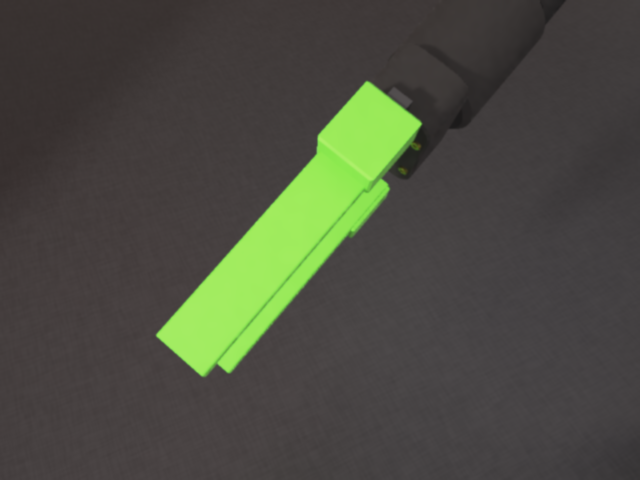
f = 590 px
<question>How far does pixel (338, 385) lie from the point of view of this shot?
(A) 34 inches
(B) 22 inches</question>
<answer>B</answer>
<question>Who's closer to the camera, pixel (354, 119) or pixel (275, 326)?
(A) pixel (275, 326)
(B) pixel (354, 119)</question>
<answer>B</answer>
<question>From the camera's viewpoint, is pixel (4, 137) closer in than pixel (353, 161)?
(A) No
(B) Yes</question>
<answer>A</answer>
<question>In the actual world, pixel (275, 326) is how far from pixel (354, 119)?
(A) 8 inches
(B) 16 inches</question>
<answer>B</answer>
<question>I'd like the distance from the camera to pixel (425, 374).
(A) 14 inches
(B) 22 inches
(C) 36 inches
(D) 57 inches</question>
<answer>B</answer>
<question>Please report the distance between the lens and pixel (108, 145).
(A) 50 inches
(B) 30 inches</question>
<answer>B</answer>
